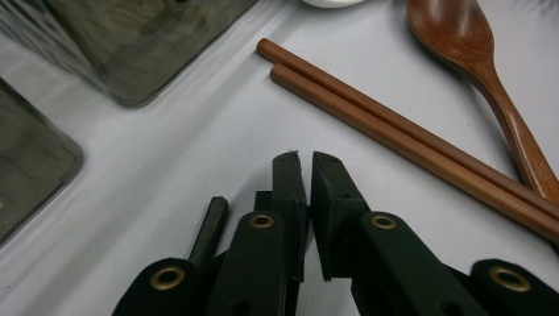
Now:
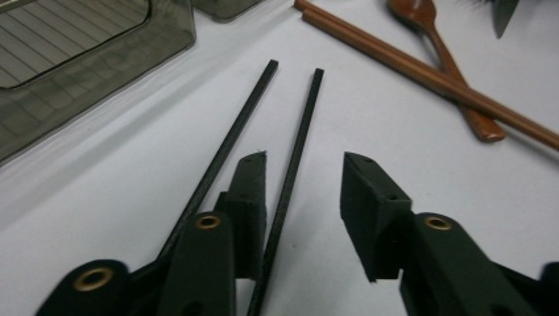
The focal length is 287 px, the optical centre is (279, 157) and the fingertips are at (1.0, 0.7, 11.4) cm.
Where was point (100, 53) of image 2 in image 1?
out of view
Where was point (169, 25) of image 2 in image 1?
out of view
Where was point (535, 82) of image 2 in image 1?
out of view
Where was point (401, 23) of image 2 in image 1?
[435, 61]
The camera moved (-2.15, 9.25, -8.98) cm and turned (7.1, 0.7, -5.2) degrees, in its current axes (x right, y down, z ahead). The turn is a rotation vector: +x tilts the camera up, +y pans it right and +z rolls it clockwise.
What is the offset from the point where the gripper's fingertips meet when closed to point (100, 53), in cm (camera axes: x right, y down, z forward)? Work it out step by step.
Same point in image 1: out of view, so can't triangulate
Estimated depth ≈ 14.9 cm
Right of the camera = (x - centre x) · depth / focal length = (100 - 279) · 14.9 / 287 = -9.3 cm
Down from the camera = (y - centre y) · depth / focal length = (53 - 157) · 14.9 / 287 = -5.4 cm
Offset = (right, down, depth) - fingertips = (-9.3, -5.4, 14.9) - (1.0, 0.7, 11.4) = (-10.3, -6.1, 3.5) cm
Would the fingertips close on that exact spot? no
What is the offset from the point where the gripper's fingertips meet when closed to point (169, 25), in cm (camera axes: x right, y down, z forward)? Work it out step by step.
Same point in image 1: out of view, so can't triangulate
Estimated depth ≈ 17.6 cm
Right of the camera = (x - centre x) · depth / focal length = (169 - 279) · 17.6 / 287 = -6.7 cm
Down from the camera = (y - centre y) · depth / focal length = (25 - 157) · 17.6 / 287 = -8.1 cm
Offset = (right, down, depth) - fingertips = (-6.7, -8.1, 17.6) - (1.0, 0.7, 11.4) = (-7.7, -8.8, 6.2) cm
Would the fingertips close on that exact spot? no
